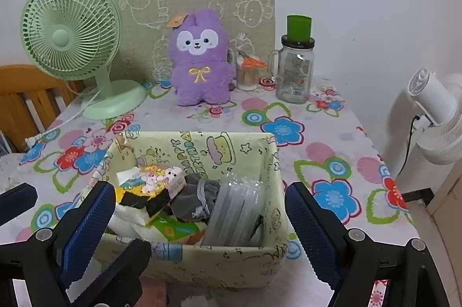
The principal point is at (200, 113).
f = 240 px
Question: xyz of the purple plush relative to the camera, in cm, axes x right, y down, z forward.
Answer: 0.6, -9.3, 50.1

